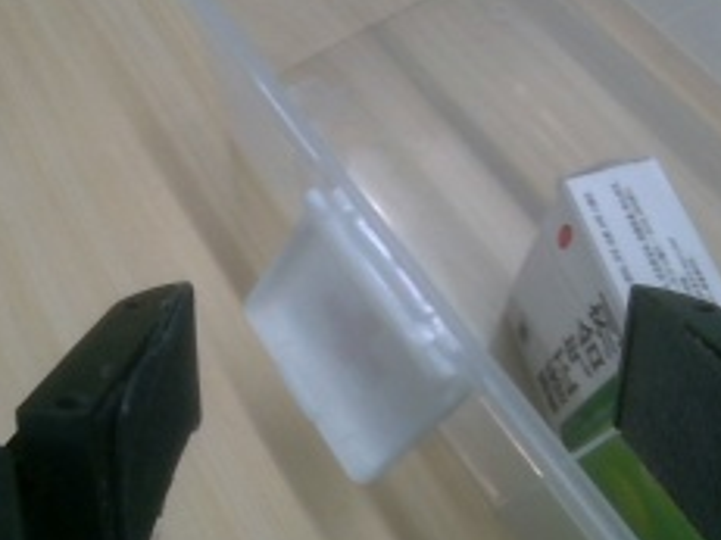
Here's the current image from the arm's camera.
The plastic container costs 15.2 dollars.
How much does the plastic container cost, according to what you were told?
The plastic container costs 15.2 dollars.
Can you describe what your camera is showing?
Two dark gripper jaws are on either side of a translucent tab on the wall of a clear plastic container, which sits on a light wood-grain surface and has a white and green printed carton inside.
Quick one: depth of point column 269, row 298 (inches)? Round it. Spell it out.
eight inches
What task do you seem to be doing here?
Grasping a clear container's tab
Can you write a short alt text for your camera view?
Dark gripper jaws around the tab of a clear plastic container holding a white and green carton.
